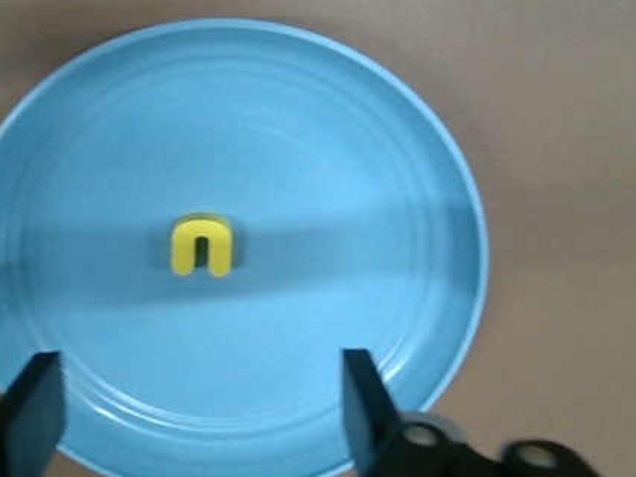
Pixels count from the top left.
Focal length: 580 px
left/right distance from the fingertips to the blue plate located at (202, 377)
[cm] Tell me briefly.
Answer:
0.5 cm to the left, approximately.
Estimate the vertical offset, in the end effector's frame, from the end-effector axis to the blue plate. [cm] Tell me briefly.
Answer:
It's 4.5 cm down.
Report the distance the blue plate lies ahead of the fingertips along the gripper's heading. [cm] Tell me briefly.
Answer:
Still 7.9 cm.
